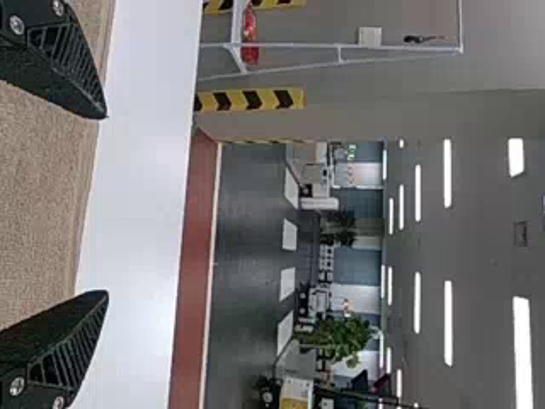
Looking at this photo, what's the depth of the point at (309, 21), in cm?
219.5 cm
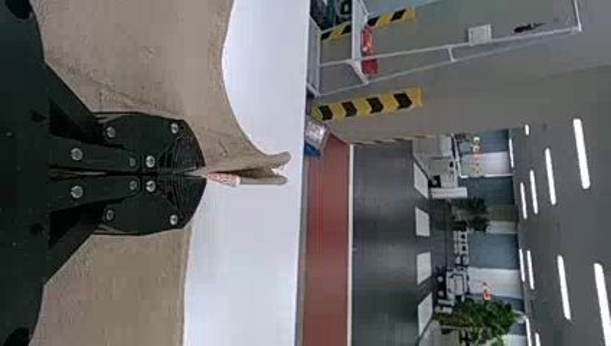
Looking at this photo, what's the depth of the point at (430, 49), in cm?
173.6 cm
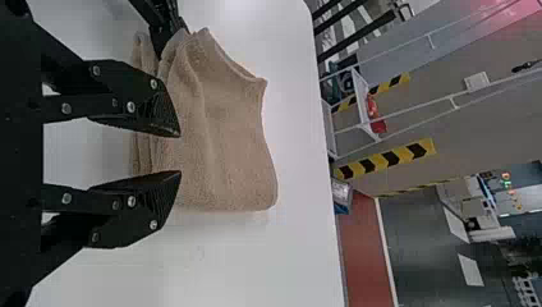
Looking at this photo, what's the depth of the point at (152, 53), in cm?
35.3 cm
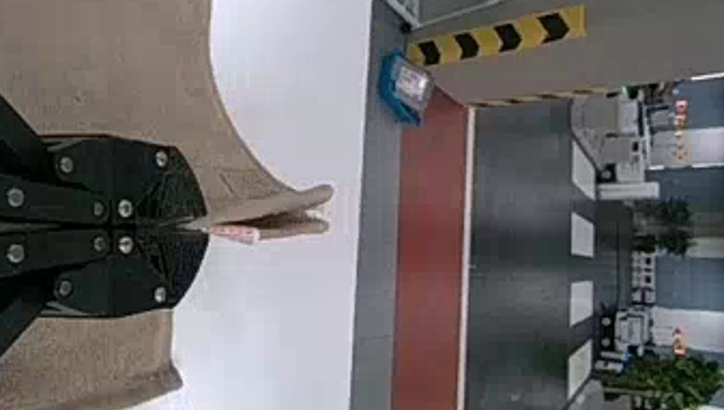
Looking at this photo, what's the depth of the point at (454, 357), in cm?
287.2 cm
